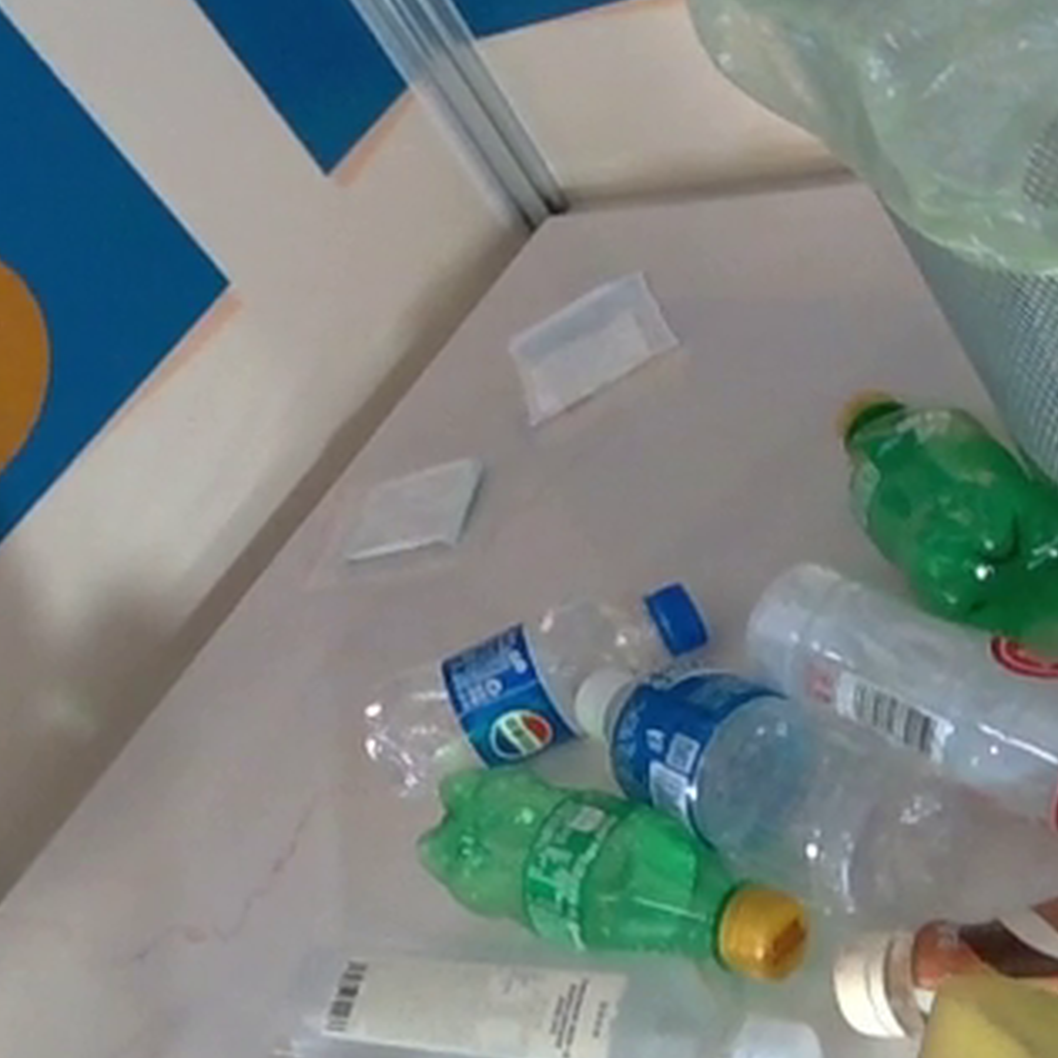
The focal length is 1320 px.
1. If someone subtracted the length of the yellow cap seen at column 765, row 922 from the length of the green bottle seen at column 600, row 872 and got a positive number, did they make an error?
No
2. Does a leftward nudge carry the yellow cap seen at column 765, row 922 toward the centre or away from the centre of the image?
Toward the centre
3. Suppose the green bottle seen at column 600, row 872 leans over sideways onto the yellow cap seen at column 765, row 922. Which side of the green bottle seen at column 600, row 872 should be propped, right or left, camera's view?
Right
4. If the green bottle seen at column 600, row 872 were used as a stand-in for the size of the yellow cap seen at column 765, row 922, would that overestimate or underestimate the size of the yellow cap seen at column 765, row 922?
Overestimate
